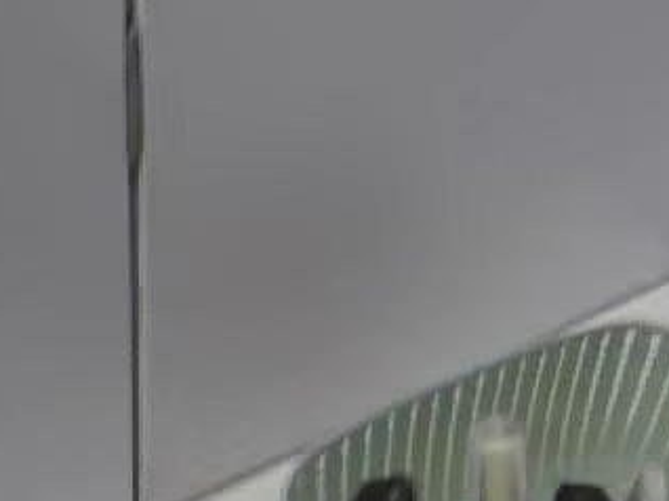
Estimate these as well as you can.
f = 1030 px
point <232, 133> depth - 37 cm
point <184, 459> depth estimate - 45 cm
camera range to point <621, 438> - 47 cm
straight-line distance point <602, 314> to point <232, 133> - 32 cm
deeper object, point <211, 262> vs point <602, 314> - Point <602, 314>
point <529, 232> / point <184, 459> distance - 20 cm
